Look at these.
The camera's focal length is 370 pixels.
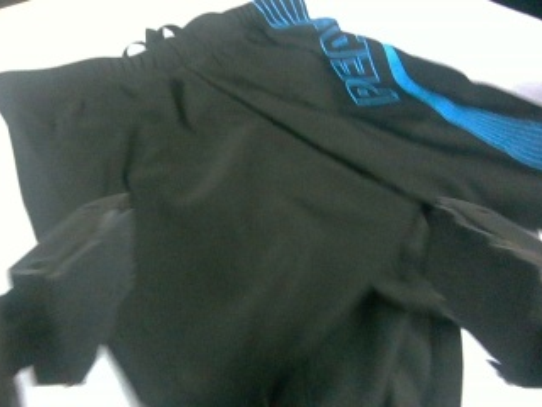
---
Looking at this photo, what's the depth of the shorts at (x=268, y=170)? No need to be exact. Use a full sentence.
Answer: Relative to the camera, the shorts at (x=268, y=170) sit at a depth of 247 mm.
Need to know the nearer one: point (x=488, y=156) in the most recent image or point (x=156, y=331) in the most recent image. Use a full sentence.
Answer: In the depth comparison of point (x=488, y=156) in the most recent image and point (x=156, y=331) in the most recent image, the closer one is point (x=156, y=331) in the most recent image.
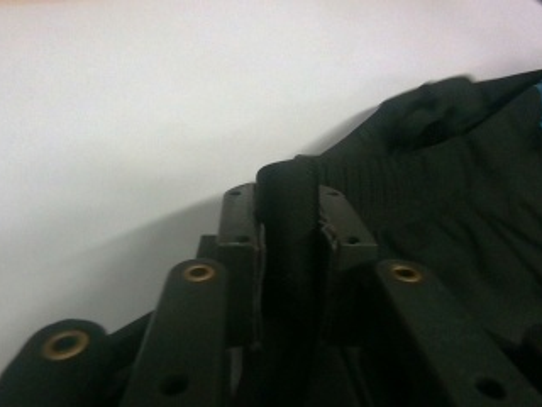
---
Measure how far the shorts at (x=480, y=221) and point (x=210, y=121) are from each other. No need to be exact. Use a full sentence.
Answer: The real-world distance between the shorts at (x=480, y=221) and point (x=210, y=121) is approximately 135 mm.
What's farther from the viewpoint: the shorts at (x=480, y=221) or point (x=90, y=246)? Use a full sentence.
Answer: Comparing the shorts at (x=480, y=221) with point (x=90, y=246), the object at greater depth is the shorts at (x=480, y=221).
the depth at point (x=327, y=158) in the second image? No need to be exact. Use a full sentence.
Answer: The estimated depth of point (x=327, y=158) in the second image from the camera is 173 mm.
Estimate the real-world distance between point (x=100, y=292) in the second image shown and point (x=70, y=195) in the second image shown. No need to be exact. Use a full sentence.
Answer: Taking depth into account, point (x=100, y=292) in the second image shown and point (x=70, y=195) in the second image shown are 35 mm apart.
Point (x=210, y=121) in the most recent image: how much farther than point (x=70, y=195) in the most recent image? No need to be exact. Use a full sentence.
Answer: Along the optical axis, point (x=210, y=121) in the most recent image is offset behind point (x=70, y=195) in the most recent image by 40 mm.
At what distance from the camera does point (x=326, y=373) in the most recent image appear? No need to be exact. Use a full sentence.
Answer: Point (x=326, y=373) in the most recent image is at a depth of 84 mm.
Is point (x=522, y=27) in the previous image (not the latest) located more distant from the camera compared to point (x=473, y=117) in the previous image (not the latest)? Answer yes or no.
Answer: yes
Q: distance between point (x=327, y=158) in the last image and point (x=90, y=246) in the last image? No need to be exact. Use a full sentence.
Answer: A string stretched from point (x=327, y=158) in the last image to point (x=90, y=246) in the last image would measure 109 mm.
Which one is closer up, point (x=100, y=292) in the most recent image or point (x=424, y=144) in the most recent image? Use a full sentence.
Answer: Between point (x=100, y=292) in the most recent image and point (x=424, y=144) in the most recent image, the one more in the foreground is point (x=100, y=292) in the most recent image.
